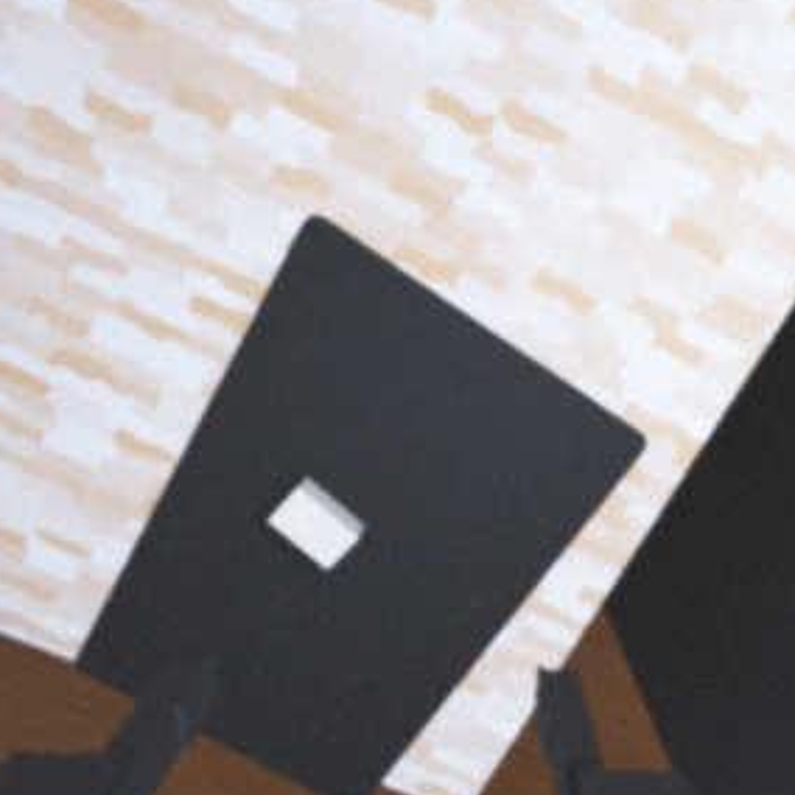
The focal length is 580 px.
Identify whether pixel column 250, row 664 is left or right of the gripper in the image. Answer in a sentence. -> To bring the tool in line with pixel column 250, row 664, nudge it left.
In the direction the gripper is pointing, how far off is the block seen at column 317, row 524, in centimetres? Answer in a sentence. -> Along the tool axis, the block seen at column 317, row 524 sits beyond the tool tip by 26.0 cm.
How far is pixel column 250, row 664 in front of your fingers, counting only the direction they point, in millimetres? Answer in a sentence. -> To be level with pixel column 250, row 664, the gripper must still advance 279 mm.
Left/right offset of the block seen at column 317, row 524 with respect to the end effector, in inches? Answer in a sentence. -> The side-to-side move that centers the gripper on the block seen at column 317, row 524 is 3.1 in left.
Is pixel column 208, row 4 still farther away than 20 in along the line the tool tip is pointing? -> no
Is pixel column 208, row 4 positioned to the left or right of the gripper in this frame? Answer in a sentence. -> The side of the gripper that pixel column 208, row 4 is on is the left.
